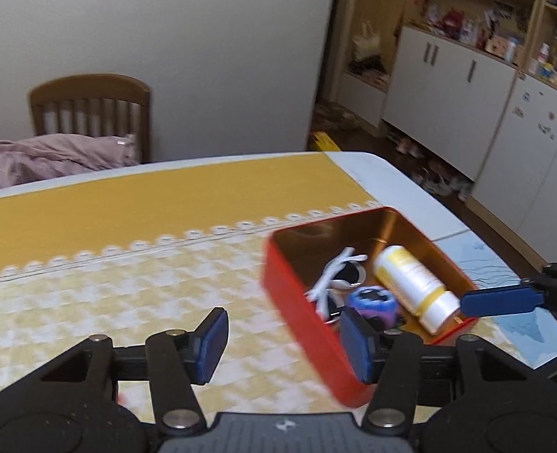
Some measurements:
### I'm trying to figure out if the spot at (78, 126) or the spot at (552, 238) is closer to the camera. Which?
spot at (78, 126)

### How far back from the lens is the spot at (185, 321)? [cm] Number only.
33.0

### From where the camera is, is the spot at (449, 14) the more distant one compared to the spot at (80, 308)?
Yes.

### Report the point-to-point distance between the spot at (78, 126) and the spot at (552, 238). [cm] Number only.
229.6

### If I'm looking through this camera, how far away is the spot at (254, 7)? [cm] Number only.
104.0

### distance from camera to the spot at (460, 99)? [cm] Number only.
192.2

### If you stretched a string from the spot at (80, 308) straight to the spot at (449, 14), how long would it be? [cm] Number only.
282.8

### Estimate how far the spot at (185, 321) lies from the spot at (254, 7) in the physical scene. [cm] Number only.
110.8

